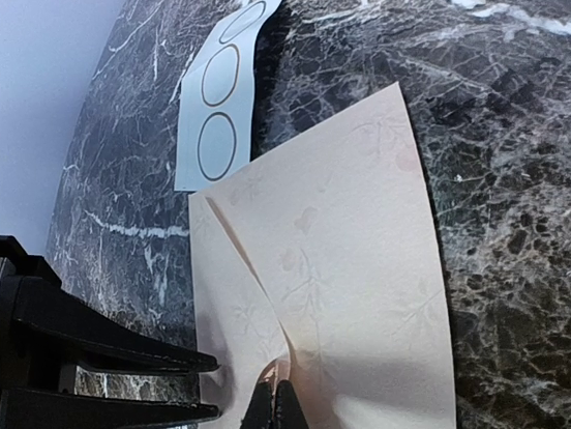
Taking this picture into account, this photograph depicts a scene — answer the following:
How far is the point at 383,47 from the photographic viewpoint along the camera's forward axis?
0.357ft

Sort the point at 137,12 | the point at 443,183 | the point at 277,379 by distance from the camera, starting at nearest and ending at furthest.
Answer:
the point at 443,183, the point at 277,379, the point at 137,12

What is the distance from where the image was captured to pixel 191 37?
22.6 centimetres

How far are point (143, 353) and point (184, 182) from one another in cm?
9.5

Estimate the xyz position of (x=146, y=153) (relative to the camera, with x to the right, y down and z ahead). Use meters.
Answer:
(-0.098, -0.043, 0.236)

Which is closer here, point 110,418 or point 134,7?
point 110,418

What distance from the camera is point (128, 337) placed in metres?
0.111

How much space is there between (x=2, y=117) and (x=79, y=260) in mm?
367

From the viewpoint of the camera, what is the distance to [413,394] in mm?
79

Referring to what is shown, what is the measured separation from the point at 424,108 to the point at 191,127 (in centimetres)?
12.0

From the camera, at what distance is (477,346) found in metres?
0.072

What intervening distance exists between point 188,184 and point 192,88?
0.171ft

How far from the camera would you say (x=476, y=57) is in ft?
0.277

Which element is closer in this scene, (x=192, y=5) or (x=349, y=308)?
(x=349, y=308)

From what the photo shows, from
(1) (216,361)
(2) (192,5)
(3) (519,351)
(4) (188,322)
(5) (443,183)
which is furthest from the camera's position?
(2) (192,5)

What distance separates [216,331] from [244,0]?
181 millimetres

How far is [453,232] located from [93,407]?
121 millimetres

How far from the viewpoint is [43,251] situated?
0.553 metres

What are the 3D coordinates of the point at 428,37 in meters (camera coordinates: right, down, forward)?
(0.046, -0.055, 0.096)

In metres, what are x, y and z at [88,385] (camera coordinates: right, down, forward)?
(-0.174, 0.153, 0.257)

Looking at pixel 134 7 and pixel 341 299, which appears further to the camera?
pixel 134 7

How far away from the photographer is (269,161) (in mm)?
136

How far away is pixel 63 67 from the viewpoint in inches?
19.83
